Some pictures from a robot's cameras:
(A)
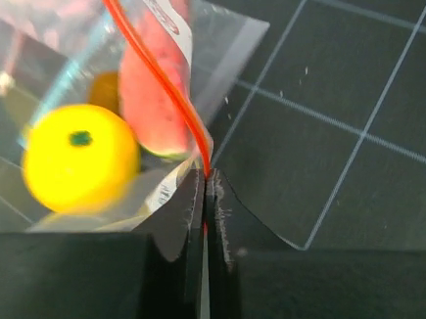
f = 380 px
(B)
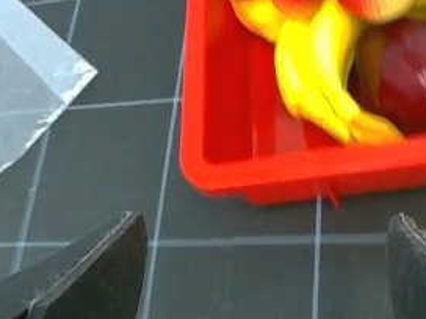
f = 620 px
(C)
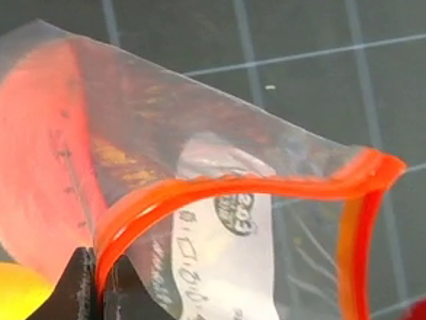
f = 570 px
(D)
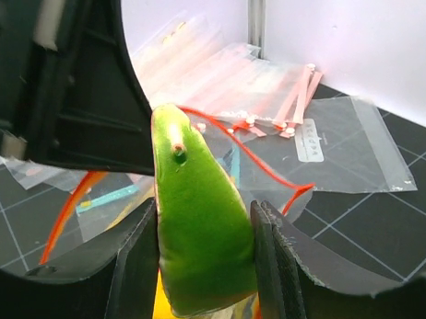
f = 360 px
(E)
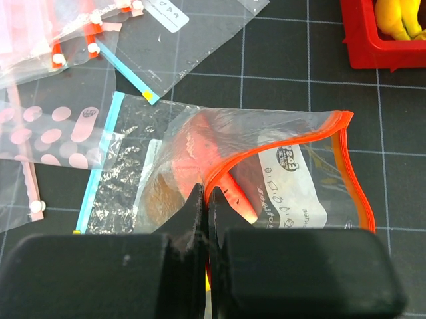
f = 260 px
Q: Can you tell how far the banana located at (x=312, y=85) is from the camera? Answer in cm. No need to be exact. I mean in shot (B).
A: 35 cm
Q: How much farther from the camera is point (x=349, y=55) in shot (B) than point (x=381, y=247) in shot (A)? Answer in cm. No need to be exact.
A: 6 cm
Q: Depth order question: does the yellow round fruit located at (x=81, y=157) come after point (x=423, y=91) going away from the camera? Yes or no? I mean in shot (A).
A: no
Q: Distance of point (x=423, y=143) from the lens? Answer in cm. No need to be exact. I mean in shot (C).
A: 52 cm
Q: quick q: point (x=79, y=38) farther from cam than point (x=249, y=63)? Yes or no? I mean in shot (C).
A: no
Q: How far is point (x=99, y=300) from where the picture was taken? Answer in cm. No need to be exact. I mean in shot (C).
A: 11 cm
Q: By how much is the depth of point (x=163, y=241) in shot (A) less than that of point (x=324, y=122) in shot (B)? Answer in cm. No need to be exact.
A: 28 cm
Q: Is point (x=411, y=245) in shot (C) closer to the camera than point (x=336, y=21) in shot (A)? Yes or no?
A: no
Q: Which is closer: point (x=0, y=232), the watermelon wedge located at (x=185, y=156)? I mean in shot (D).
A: the watermelon wedge located at (x=185, y=156)
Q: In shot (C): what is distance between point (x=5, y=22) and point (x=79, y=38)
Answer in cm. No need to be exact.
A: 5 cm
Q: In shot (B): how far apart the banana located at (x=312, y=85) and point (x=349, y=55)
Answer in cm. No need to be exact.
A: 3 cm
